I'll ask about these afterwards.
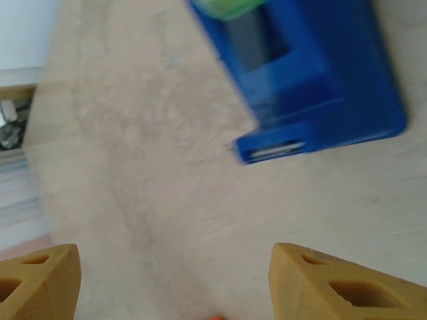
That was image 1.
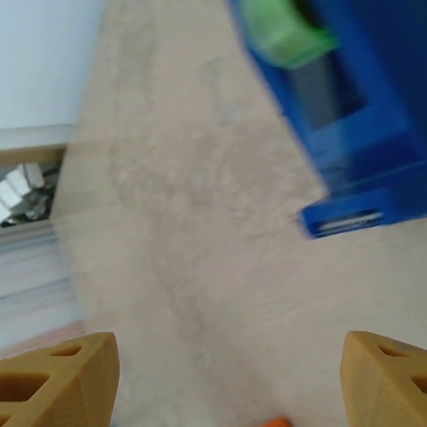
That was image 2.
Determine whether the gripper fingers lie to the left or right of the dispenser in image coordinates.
left
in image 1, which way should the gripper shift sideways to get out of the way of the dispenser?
left
